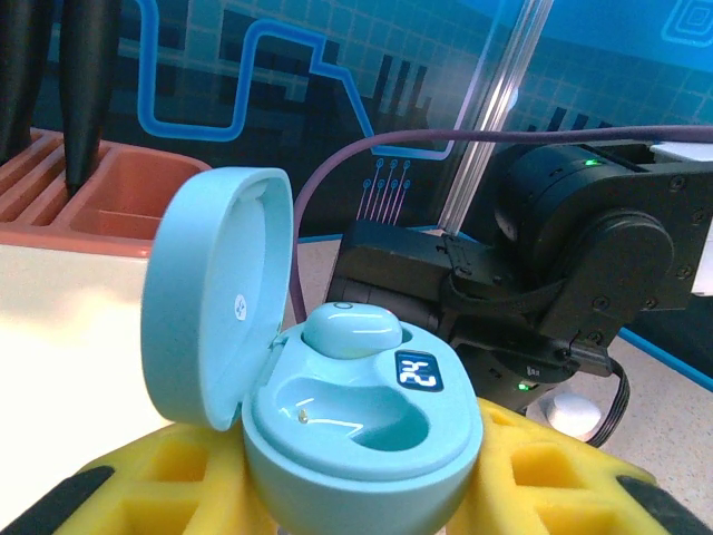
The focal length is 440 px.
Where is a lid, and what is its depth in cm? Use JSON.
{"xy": [192, 318], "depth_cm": 5.1}
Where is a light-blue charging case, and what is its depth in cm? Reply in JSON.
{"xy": [358, 450], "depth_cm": 5.7}
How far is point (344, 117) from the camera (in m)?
0.673
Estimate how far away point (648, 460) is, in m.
0.455
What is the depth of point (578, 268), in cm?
16.0
